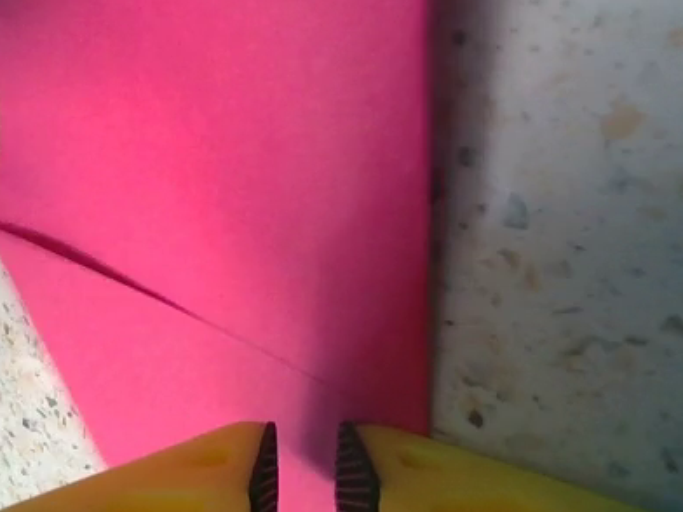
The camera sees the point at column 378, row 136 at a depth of 8 centimeters.
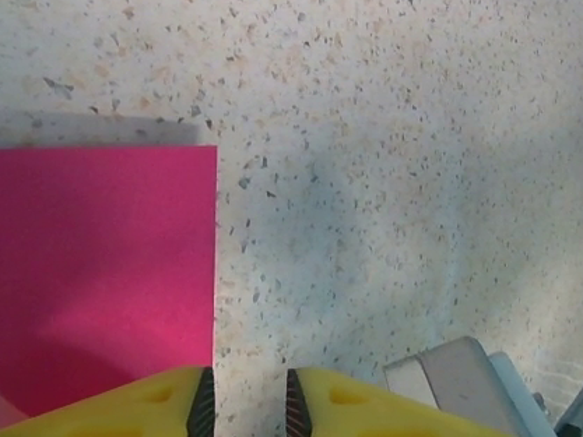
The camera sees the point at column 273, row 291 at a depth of 17 centimeters.
